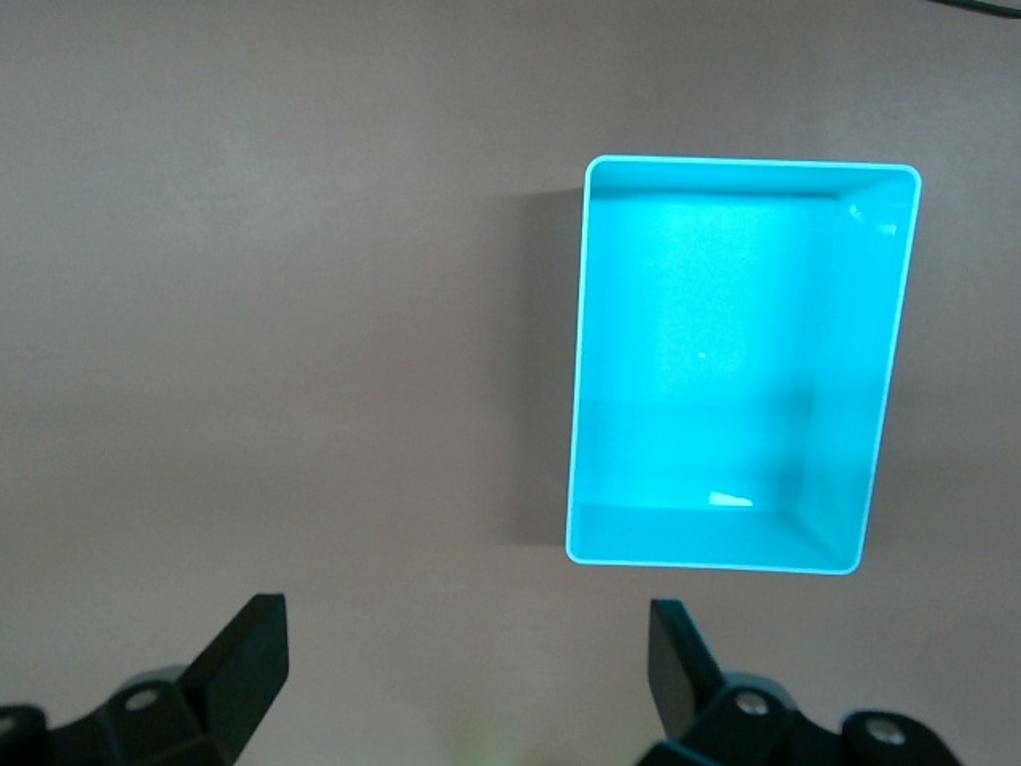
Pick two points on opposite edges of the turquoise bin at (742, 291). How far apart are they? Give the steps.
True size ~ 25.4 cm
Opposite edges: (577, 355), (891, 371)
Size in pixels = sqrt((891 - 577)**2 + (371 - 355)**2) = 314 px
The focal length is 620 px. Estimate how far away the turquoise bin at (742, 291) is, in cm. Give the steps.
Depth = focal length * true size / size in pixels = 620 * 25.4 / 314 = 50.2 cm
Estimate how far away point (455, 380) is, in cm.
58.4
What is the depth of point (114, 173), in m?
0.556
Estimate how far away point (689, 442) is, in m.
0.588
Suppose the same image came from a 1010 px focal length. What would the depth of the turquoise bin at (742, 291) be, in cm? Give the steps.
Depth = focal length * true size / size in pixels = 1010 * 25.4 / 314 = 81.7 cm
